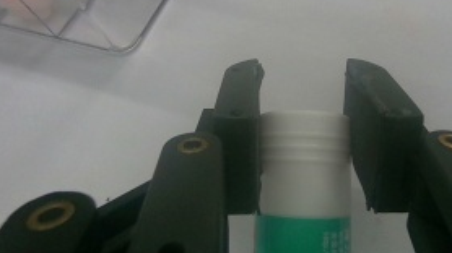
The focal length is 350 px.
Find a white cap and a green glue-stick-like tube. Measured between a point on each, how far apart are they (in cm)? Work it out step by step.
White cap: pixel (304, 137), depth ≈ 9.0 cm
Green glue-stick-like tube: pixel (303, 218), depth ≈ 8.5 cm
Offset in the image plane ≈ 1.9 cm
Depth offset = 9.0 - 8.5 = 0.5 cm
Straight-line distance = sqrt(offset in the image plane^2 + depth offset^2) = sqrt(1.9^2 + 0.5^2) = 2.0 cm
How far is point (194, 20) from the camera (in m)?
0.179
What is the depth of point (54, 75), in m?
0.168
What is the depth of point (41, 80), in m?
0.167
